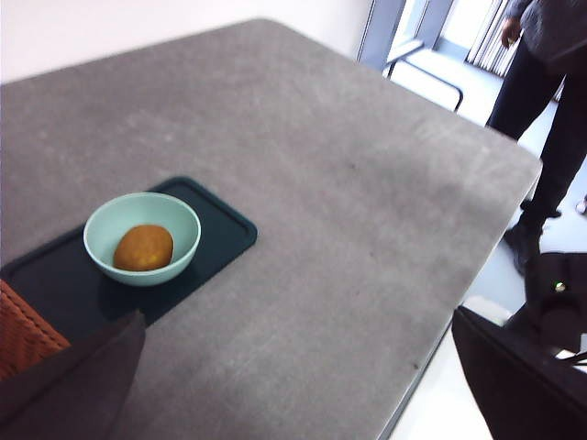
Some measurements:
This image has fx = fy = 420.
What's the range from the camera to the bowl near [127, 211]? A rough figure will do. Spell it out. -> twenty inches
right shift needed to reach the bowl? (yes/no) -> no
